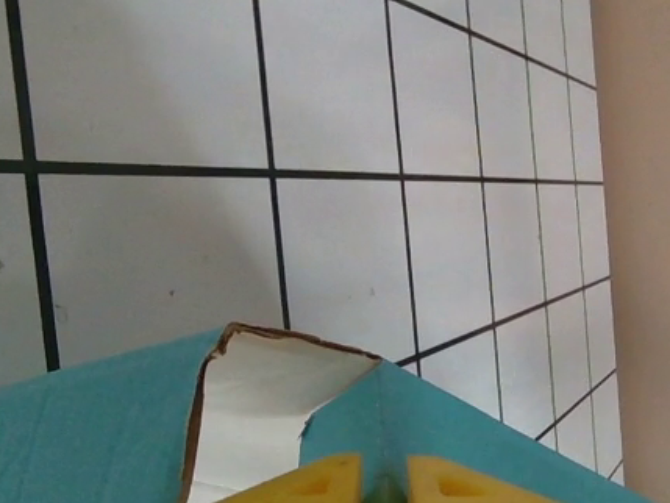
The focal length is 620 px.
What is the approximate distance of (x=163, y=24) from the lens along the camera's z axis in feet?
0.74

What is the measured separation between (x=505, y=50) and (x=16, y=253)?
0.38 m

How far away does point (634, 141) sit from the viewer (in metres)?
0.66

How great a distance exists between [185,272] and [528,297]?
319mm

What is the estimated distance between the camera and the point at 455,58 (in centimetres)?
39.5

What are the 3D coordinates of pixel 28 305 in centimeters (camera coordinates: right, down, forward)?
(-8.9, 1.6, 18.4)

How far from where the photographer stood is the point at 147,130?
0.22 meters

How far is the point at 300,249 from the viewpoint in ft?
0.90

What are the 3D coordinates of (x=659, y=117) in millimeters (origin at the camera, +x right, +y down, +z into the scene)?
(348, -143, 640)

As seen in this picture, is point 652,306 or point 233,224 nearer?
point 233,224

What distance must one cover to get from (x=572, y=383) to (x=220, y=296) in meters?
0.41

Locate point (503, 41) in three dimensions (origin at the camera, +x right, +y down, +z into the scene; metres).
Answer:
(0.126, -0.157, 0.457)

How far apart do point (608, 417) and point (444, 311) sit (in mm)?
356

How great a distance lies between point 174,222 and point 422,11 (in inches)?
8.79

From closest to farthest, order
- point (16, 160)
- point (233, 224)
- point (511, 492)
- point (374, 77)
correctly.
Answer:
point (511, 492) → point (16, 160) → point (233, 224) → point (374, 77)

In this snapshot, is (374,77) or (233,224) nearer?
(233,224)

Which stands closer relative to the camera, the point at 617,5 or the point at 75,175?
the point at 75,175

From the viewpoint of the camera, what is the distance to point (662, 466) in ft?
2.16

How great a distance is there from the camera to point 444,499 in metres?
0.07

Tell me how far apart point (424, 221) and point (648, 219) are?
0.41 metres

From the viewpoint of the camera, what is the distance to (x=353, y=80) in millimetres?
310

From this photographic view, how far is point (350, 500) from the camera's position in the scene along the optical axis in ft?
0.24

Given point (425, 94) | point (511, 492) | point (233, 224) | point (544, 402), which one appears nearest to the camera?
point (511, 492)
